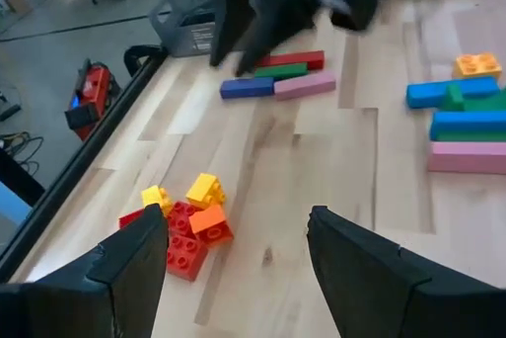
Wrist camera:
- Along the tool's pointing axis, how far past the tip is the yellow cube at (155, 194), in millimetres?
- Looks like 203 millimetres.
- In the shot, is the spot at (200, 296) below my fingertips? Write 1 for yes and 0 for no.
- 1.
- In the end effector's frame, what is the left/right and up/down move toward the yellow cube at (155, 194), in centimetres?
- Go 6.7 centimetres left and 8.8 centimetres down.
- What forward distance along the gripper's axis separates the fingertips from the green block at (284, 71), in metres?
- The green block at (284, 71): 0.353 metres.
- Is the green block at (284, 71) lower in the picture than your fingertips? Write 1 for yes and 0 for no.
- 0.
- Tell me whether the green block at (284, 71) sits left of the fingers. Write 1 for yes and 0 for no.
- 0
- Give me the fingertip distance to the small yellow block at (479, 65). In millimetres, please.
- The gap is 368 millimetres.
